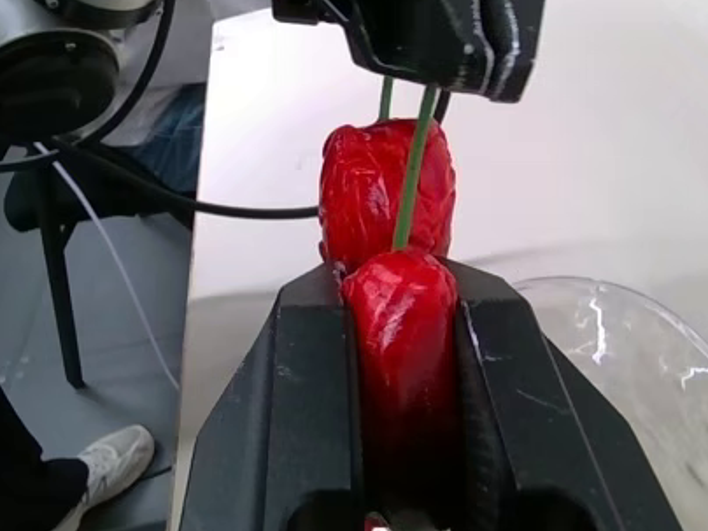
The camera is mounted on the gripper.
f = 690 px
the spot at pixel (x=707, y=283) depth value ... 30 centimetres
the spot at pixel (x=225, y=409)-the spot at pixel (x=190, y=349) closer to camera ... the spot at pixel (x=225, y=409)
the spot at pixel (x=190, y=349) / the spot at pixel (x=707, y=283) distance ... 24 centimetres
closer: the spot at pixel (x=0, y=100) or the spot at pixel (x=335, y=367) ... the spot at pixel (x=335, y=367)
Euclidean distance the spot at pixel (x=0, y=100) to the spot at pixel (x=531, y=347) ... 26 centimetres
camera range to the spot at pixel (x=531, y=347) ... 7 centimetres
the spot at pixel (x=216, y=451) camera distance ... 6 centimetres
